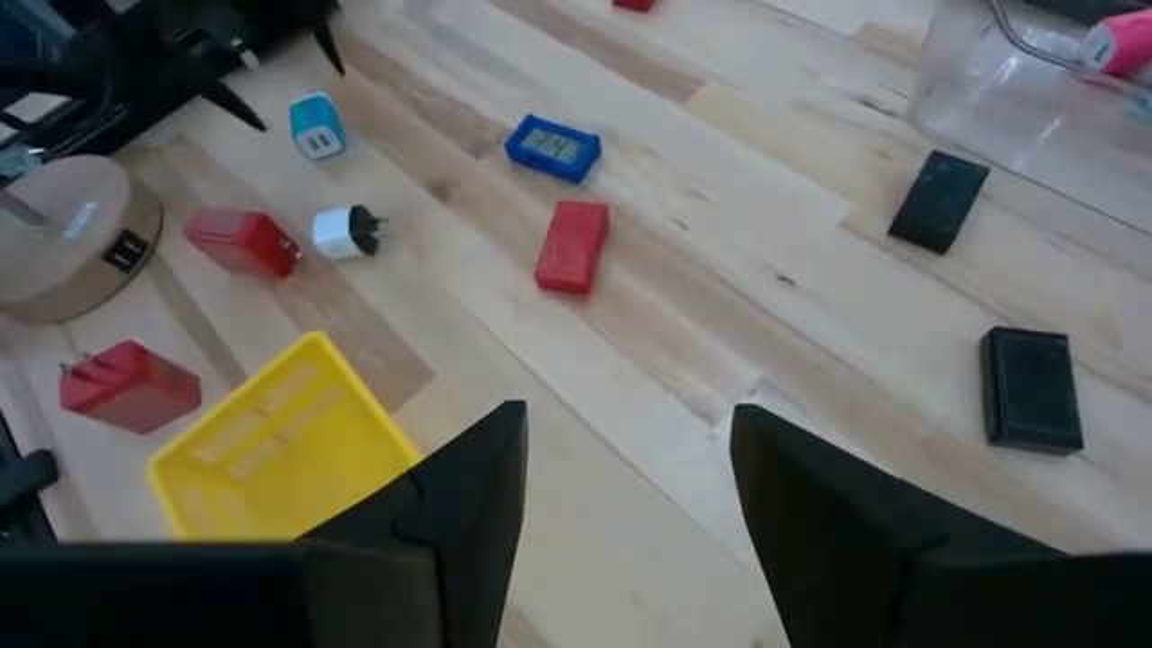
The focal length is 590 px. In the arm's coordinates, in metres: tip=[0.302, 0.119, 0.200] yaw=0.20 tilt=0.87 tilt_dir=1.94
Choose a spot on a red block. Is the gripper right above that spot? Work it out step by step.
Red block: pixel (578, 231)
Going straight down, the gripper lands at: (677, 564)
Error right in the image ≈ -0.048 m
Error up in the image ≈ 0.201 m
Image right, in the arm's axes = (cos(yaw), sin(yaw)) = (cos(0.20), sin(0.20)) = (0.980, 0.199)
Image up, in the arm's axes = (-sin(yaw), cos(yaw)) = (-0.199, 0.980)
Move = error right × image right + error up × image up = -0.048 × (0.980, 0.199) + 0.201 × (-0.199, 0.980) = (-0.087, 0.187) m
New position = tip + move = (0.302, 0.119) + (-0.087, 0.187) = (0.215, 0.306) m
Distance to move = √((-0.087)² + 0.187²) = 0.206 m
Lined up (within 0.02 m)? 0.206 ≥ 0.02, so no
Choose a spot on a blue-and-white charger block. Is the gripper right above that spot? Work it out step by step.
Blue-and-white charger block: pixel (317, 126)
Going straight down, the gripper lands at: (677, 564)
Error right in the image ≈ -0.250 m
Error up in the image ≈ 0.316 m
Image right, in the arm's axes = (cos(yaw), sin(yaw)) = (cos(0.20), sin(0.20)) = (0.980, 0.199)
Image up, in the arm's axes = (-sin(yaw), cos(yaw)) = (-0.199, 0.980)
Move = error right × image right + error up × image up = -0.250 × (0.980, 0.199) + 0.316 × (-0.199, 0.980) = (-0.308, 0.260) m
New position = tip + move = (0.302, 0.119) + (-0.308, 0.260) = (-0.006, 0.379) m
Distance to move = √((-0.308)² + 0.260²) = 0.403 m
Lined up (within 0.02 m)? 0.403 ≥ 0.02, so no
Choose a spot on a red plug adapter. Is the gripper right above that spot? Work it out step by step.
Red plug adapter: pixel (242, 240)
Going straight down, the gripper lands at: (677, 564)
Error right in the image ≈ -0.271 m
Error up in the image ≈ 0.200 m
Image right, in the arm's axes = (cos(yaw), sin(yaw)) = (cos(0.20), sin(0.20)) = (0.980, 0.199)
Image up, in the arm's axes = (-sin(yaw), cos(yaw)) = (-0.199, 0.980)
Move = error right × image right + error up × image up = -0.271 × (0.980, 0.199) + 0.200 × (-0.199, 0.980) = (-0.305, 0.142) m
New position = tip + move = (0.302, 0.119) + (-0.305, 0.142) = (-0.003, 0.261) m
Distance to move = √((-0.305)² + 0.142²) = 0.336 m
Lined up (within 0.02 m)? 0.336 ≥ 0.02, so no
